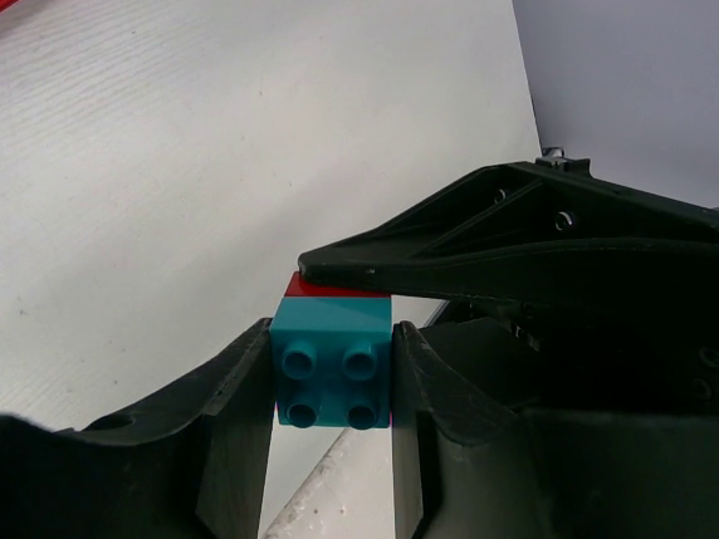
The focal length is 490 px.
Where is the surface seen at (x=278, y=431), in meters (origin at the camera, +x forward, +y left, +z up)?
(0.392, 0.065, -0.131)

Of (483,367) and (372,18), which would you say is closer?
(483,367)

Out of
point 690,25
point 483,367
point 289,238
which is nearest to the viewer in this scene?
point 483,367

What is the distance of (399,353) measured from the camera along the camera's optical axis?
118 mm

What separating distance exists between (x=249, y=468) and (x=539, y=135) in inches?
28.45

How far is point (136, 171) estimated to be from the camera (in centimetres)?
28.7

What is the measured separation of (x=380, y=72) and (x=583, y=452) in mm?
437

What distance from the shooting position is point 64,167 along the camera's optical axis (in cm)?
25.9

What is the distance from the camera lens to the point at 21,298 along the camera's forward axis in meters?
0.251

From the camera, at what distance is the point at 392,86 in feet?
1.456

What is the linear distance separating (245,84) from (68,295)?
0.580 ft

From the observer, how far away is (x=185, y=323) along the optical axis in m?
0.322

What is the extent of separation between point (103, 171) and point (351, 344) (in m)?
0.217

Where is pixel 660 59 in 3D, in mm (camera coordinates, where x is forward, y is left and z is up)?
(575, -349, 243)

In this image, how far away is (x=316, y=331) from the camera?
0.128m

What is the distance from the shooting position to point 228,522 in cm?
8.8

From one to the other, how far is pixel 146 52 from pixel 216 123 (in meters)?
0.058

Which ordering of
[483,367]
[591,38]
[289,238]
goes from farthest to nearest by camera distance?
1. [591,38]
2. [289,238]
3. [483,367]

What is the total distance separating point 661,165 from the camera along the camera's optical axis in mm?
652

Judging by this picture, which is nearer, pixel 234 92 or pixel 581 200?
pixel 581 200

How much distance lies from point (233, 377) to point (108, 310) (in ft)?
0.735

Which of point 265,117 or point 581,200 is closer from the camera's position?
point 581,200

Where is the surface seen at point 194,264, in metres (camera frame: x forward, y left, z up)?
(0.322, 0.109, 0.003)
